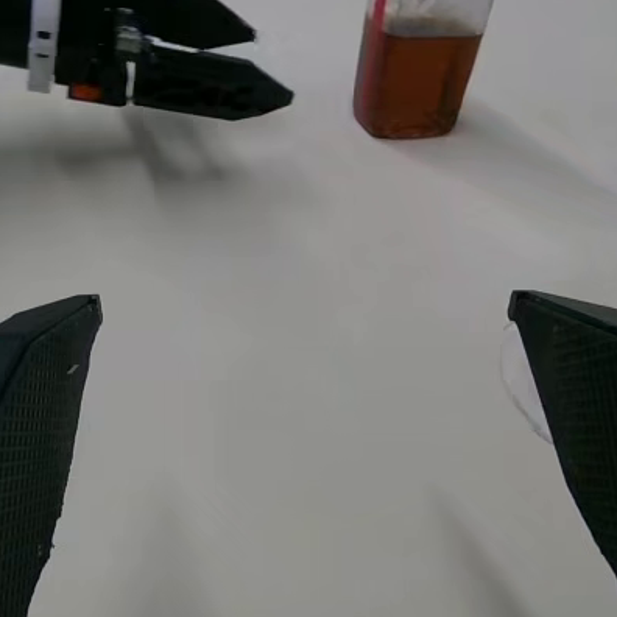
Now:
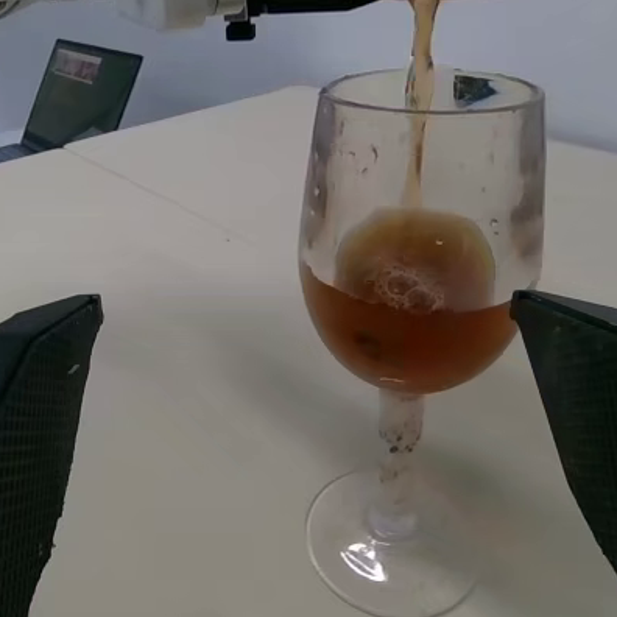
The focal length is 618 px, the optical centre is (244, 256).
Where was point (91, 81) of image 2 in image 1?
out of view
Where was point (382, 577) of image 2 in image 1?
hidden
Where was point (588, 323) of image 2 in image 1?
on the gripper
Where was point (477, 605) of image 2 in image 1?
out of view
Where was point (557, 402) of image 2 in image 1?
on the gripper
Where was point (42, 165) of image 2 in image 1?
out of view
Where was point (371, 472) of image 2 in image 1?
hidden
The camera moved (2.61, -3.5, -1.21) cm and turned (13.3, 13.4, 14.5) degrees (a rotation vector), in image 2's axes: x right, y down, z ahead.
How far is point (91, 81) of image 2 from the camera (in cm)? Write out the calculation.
Match in image 1: out of view, so can't triangulate
Depth by eye ≈ 101.4 cm
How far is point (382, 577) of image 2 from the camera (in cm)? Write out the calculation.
Match in image 1: hidden, so can't triangulate
Depth by eye ≈ 21.3 cm
